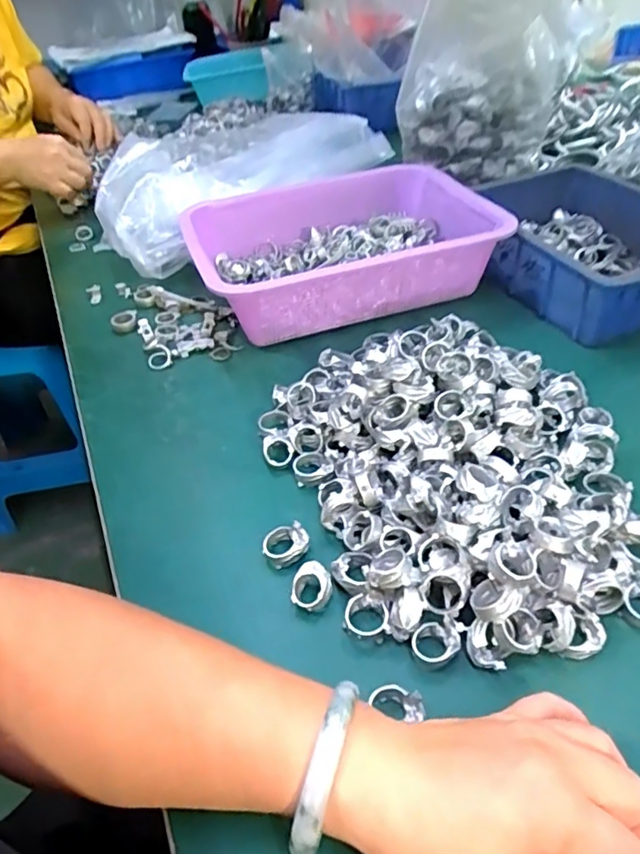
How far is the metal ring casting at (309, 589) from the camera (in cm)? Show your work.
Endpoints: (312, 560), (312, 612)
Physical span ≈ 3.2 cm
Apparent span = 612 − 560 = 52 px
Focal length ≈ 580 px
Distance = focal length × physical span ÷ apparent span = 580 × 3.2 ÷ 52 = 35.7 cm
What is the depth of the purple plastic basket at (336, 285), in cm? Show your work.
Endpoints: (206, 287), (506, 211)
Physical span ≈ 33.2 cm
Apparent span = √((506 − 206)² + (287 − 211)²) = 309 px
Distance = focal length × physical span ÷ apparent span = 580 × 33.2 ÷ 309 = 62.3 cm
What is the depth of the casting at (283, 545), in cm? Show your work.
Endpoints: (265, 557), (307, 533)
Physical span ≈ 3.2 cm
Apparent span = √((307 − 265)² + (557 − 533)²) = 48 px
Distance = focal length × physical span ÷ apparent span = 580 × 3.2 ÷ 48 = 38.7 cm
